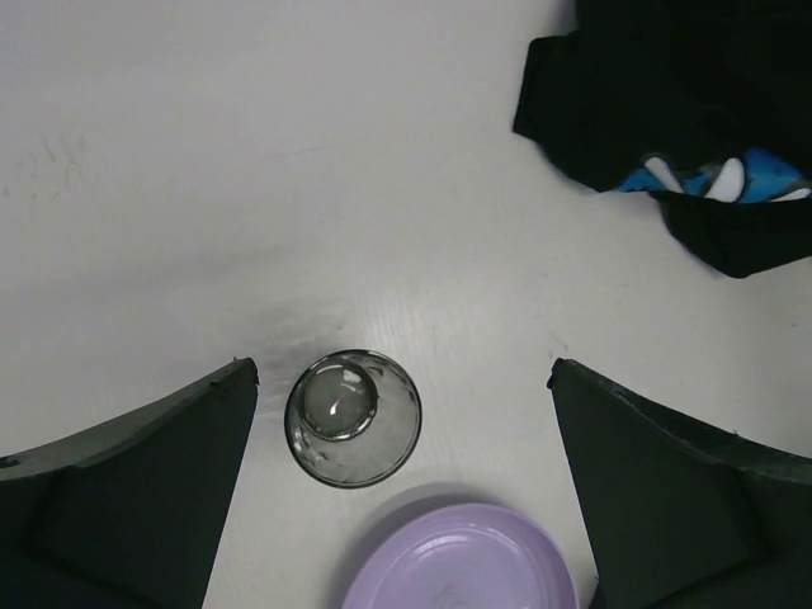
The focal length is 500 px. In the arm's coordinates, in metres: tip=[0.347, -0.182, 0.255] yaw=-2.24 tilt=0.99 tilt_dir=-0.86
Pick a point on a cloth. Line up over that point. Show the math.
Cloth: at (675, 100)
Where the gripper would land: (335, 360)
Error right in the picture ≈ 0.238 m
Error up in the picture ≈ 0.183 m
Picture right, in the arm's axes = (cos(yaw), sin(yaw)) = (cos(-2.24), sin(-2.24)) = (-0.620, -0.784)
Picture up, in the arm's axes = (-sin(yaw), cos(yaw)) = (0.784, -0.620)
Move = error right * picture right + error up * picture up = 0.238 * (-0.620, -0.784) + 0.183 * (0.784, -0.620) = (-0.004, -0.300) m
Target = tip + move = (0.347, -0.182) + (-0.004, -0.300) = (0.343, -0.482) m
Distance to move = sqrt((-0.004)^2 + (-0.300)^2) = 0.300 m
Lined up already (within 0.02 m)? 0.300 >= 0.02, so no
